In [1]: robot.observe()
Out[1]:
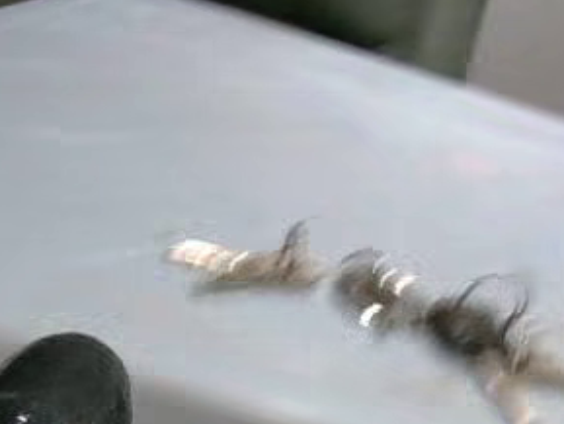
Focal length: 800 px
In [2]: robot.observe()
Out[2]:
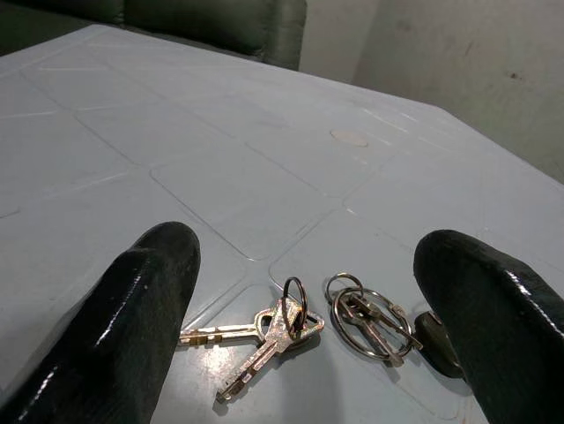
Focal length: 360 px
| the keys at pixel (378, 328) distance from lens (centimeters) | 17.2 |
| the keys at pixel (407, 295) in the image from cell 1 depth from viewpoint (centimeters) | 34.8 |
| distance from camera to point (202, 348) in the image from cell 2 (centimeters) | 13.8 |
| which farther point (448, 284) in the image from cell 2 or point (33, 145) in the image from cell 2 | point (33, 145) in the image from cell 2 |
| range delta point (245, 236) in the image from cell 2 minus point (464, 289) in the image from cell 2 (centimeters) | 12.8 |
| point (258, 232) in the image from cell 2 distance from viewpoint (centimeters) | 21.6 |
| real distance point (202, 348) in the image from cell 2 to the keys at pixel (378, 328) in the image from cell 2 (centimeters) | 8.3 |
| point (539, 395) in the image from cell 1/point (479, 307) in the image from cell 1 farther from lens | point (479, 307) in the image from cell 1 |
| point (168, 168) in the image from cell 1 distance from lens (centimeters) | 41.3 |
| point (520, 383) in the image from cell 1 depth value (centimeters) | 30.3 |
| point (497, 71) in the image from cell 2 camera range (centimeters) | 95.5 |
